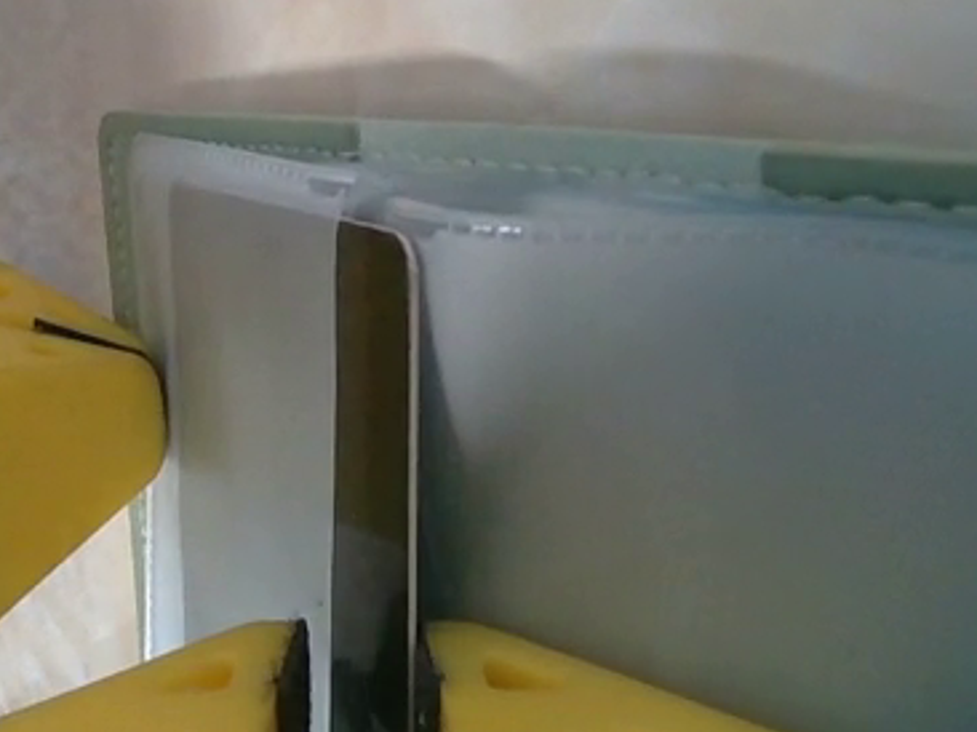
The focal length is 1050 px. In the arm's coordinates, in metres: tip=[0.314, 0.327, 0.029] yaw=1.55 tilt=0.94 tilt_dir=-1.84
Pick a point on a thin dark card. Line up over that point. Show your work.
Thin dark card: pixel (372, 426)
Going straight down, the gripper lands at: (395, 657)
Gap right in the picture ~ -0.009 m
Gap up in the picture ~ 0.018 m
Picture right, in the arm's axes = (cos(yaw), sin(yaw)) = (cos(1.55), sin(1.55)) = (0.021, 1.000)
Picture up, in the arm's axes = (-sin(yaw), cos(yaw)) = (-1.000, 0.021)
Move = gap right * picture right + gap up * picture up = -0.009 * (0.021, 1.000) + 0.018 * (-1.000, 0.021) = (-0.018, -0.009) m
Target = tip + move = (0.314, 0.327) + (-0.018, -0.009) = (0.296, 0.318) m
Distance to move = sqrt((-0.018)**2 + (-0.009)**2) = 0.02012 m
Lined up before the move (within 0.02 m)? 0.02012 >= 0.02, so no
